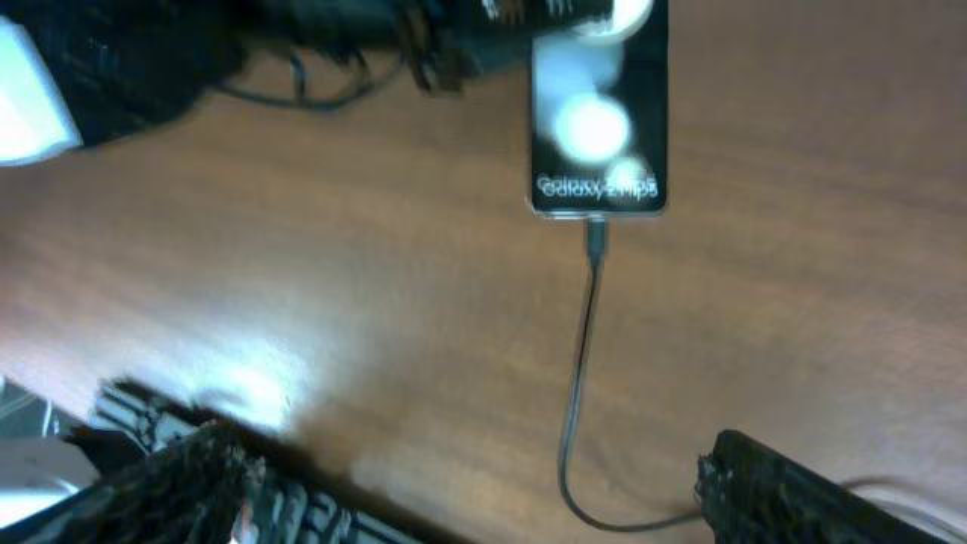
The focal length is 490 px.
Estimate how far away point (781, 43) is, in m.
0.37
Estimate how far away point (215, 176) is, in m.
0.55
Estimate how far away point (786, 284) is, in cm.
34.2
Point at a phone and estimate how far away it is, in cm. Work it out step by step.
Position in the image: (599, 62)
Opposite edges: (531, 109), (667, 109)
Span in the image = 667 - 531 = 136 px
Real span ≈ 6.9 cm
Depth = focal length × real span / span in the image = 490 × 6.9 / 136 = 24.9 cm
